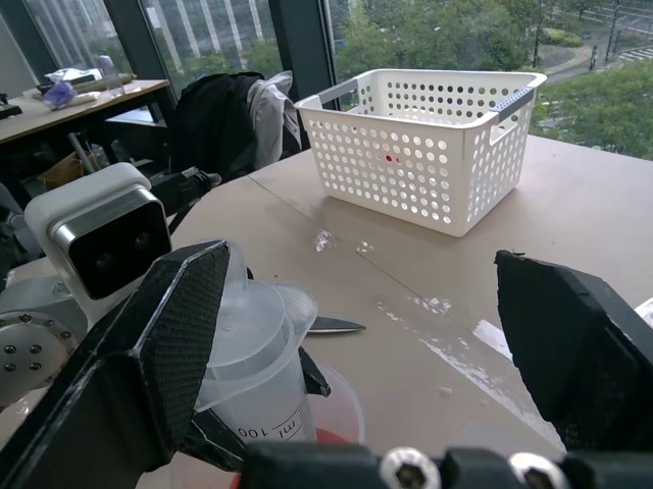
which is nearer, the spot at pixel (159, 411) or the spot at pixel (238, 79)
Return JSON.
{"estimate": "spot at pixel (159, 411)"}
Depth of the spot at pixel (227, 111) from the viewer (millimetres)? Roughly is fine. Return JSON.
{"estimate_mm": 1051}
Let me know whether the spot at pixel (571, 243) is farther from the camera than 160 mm. Return JSON.
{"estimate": true}
What's the distance from my viewpoint to the spot at pixel (265, 108) (millimetres)? Roughly is fine. Return JSON.
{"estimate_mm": 1029}
What's the z-distance of the spot at pixel (153, 188) from the camera (millimetres)? Roughly is fine. Return JSON.
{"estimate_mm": 183}
Please report the distance between the lens and the spot at pixel (104, 332). Report lengths in millimetres. Roughly is fine. Return JSON.
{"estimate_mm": 62}
What is the direct line distance between the spot at pixel (265, 108) and the spot at pixel (238, 79) (millimetres)? Roughly is fine. Return JSON.
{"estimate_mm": 130}
